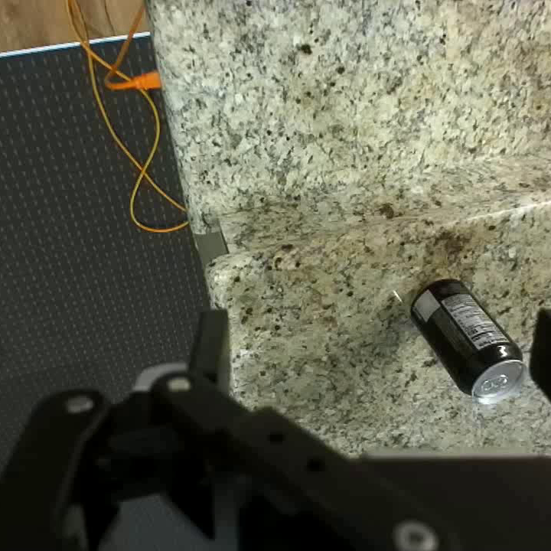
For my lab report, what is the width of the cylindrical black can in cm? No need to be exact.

roughly 6 cm

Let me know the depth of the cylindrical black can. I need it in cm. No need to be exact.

The camera is 50 cm from the cylindrical black can.

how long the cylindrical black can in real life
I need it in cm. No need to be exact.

Looks like 12 cm.

